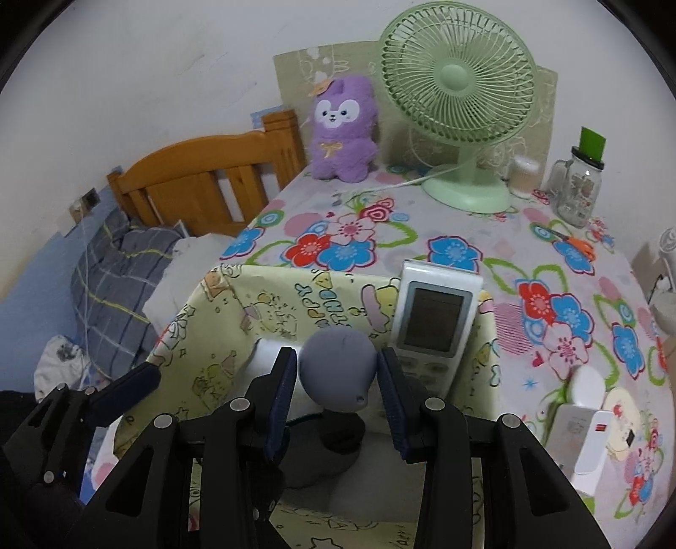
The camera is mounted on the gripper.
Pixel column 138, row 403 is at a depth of 0.11 meters.
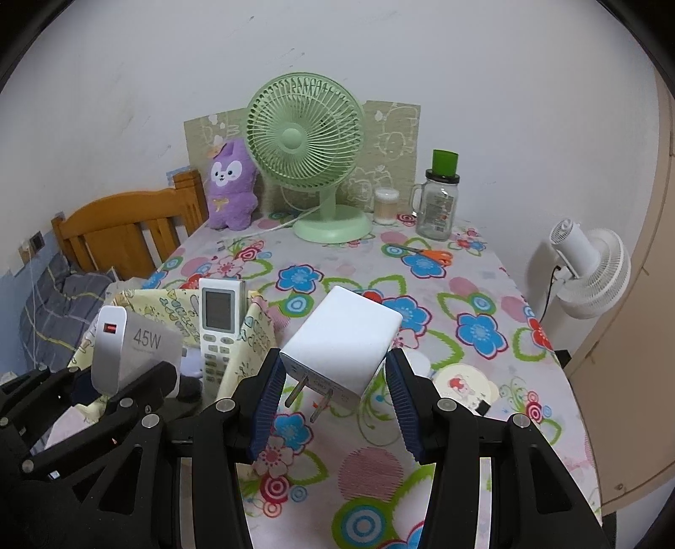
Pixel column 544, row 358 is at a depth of 0.27 meters.
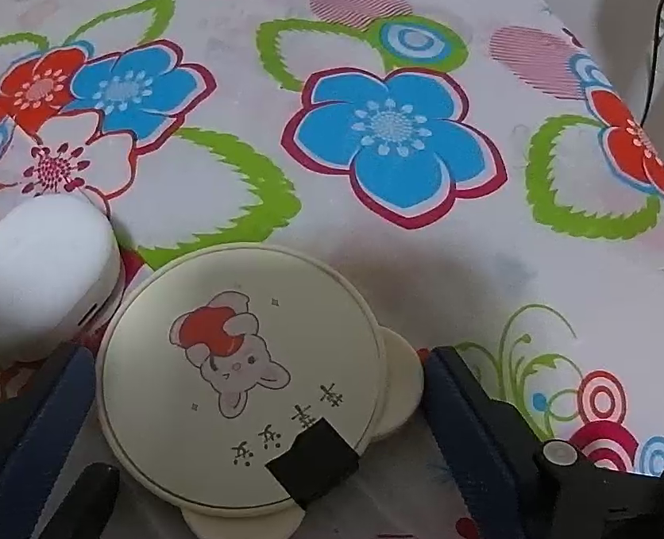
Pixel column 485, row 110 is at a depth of 0.19 meters.
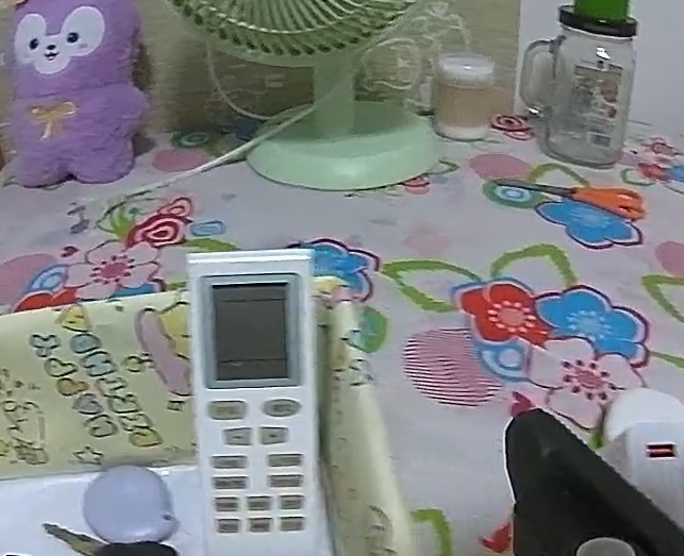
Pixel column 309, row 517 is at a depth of 0.23 meters.
